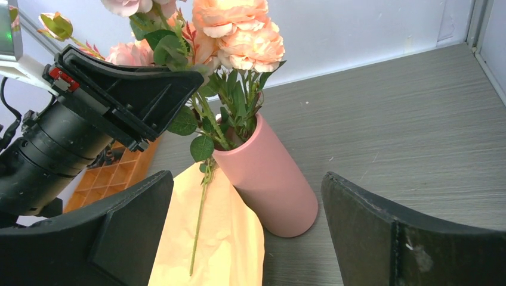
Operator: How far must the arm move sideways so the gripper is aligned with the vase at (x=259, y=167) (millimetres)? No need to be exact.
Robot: right: 16 mm
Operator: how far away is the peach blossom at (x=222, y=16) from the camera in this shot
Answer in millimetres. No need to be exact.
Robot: about 249 mm
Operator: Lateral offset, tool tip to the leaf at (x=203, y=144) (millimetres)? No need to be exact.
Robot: left: 57 mm
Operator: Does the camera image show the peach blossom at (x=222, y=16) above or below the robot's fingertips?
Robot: above
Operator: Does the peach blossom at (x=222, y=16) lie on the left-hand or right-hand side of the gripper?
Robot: left
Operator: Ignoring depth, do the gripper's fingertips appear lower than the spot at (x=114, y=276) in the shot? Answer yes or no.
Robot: no
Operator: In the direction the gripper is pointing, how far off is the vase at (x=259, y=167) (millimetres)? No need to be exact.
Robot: about 126 mm
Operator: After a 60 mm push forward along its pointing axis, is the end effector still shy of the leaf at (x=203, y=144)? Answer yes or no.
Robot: yes
